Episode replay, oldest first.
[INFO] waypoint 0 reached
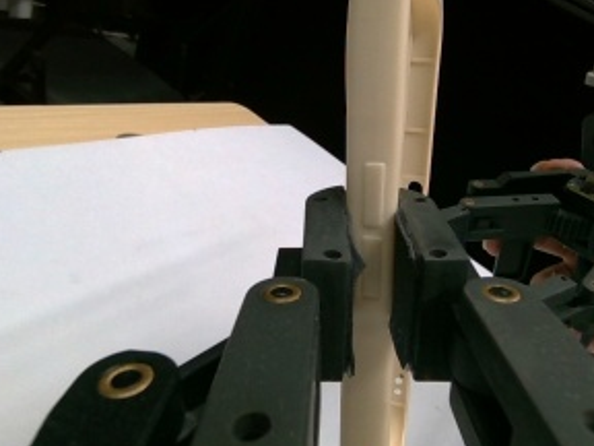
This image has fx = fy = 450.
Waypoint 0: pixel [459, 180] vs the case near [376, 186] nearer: case near [376, 186]
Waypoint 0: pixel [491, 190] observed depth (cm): 22.7
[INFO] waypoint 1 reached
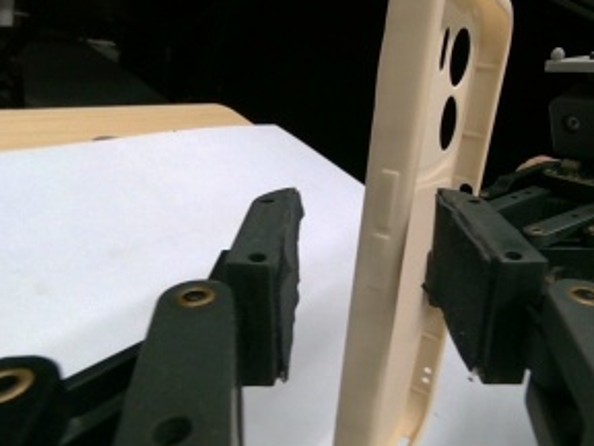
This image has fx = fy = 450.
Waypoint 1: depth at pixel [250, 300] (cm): 8.2
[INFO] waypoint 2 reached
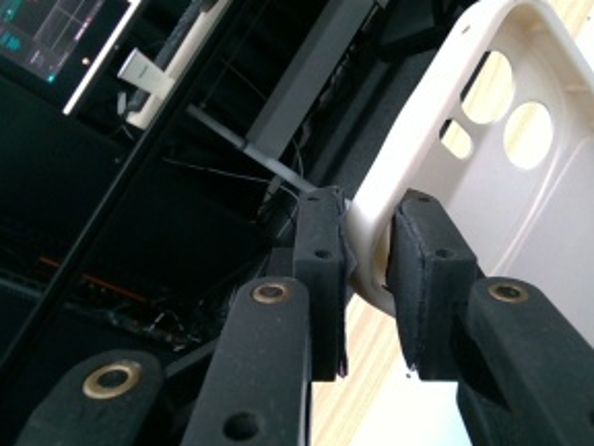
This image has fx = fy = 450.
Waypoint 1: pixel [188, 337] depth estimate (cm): 6.7
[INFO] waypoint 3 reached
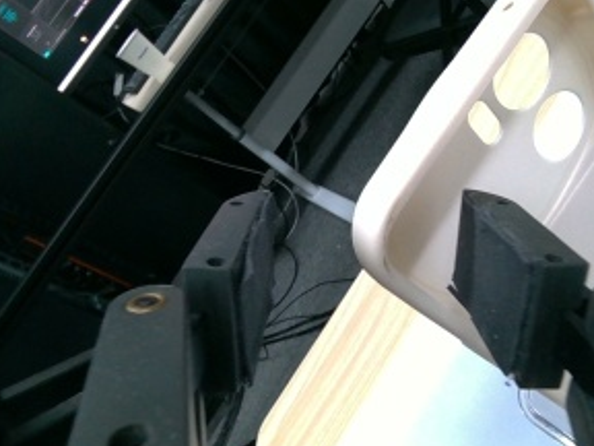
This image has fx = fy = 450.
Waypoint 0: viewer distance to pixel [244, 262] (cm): 38.1
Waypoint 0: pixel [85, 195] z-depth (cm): 36.8
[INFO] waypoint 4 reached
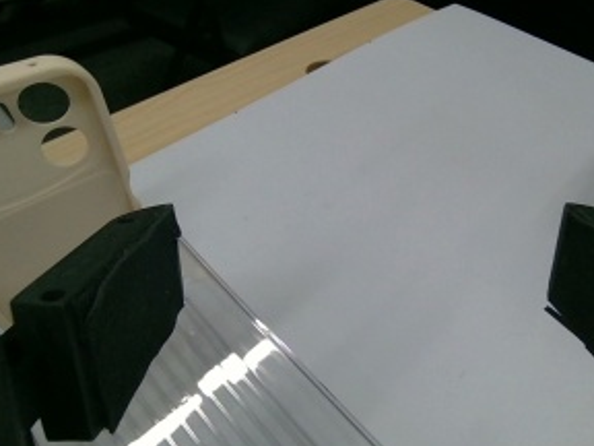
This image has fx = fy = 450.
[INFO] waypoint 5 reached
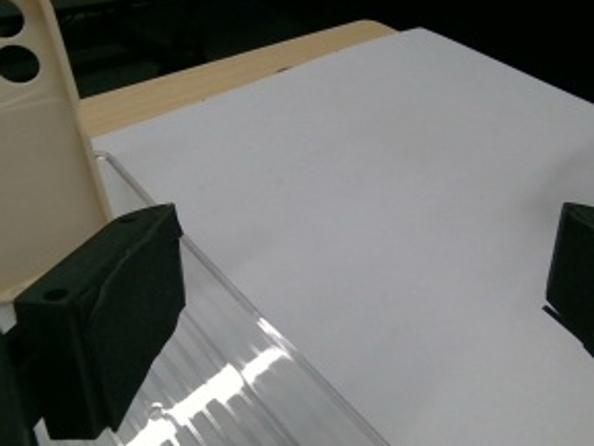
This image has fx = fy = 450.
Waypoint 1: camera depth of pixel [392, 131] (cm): 8.3
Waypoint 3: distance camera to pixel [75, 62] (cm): 127.9
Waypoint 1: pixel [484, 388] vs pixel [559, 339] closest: pixel [559, 339]
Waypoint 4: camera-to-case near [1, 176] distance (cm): 19.1
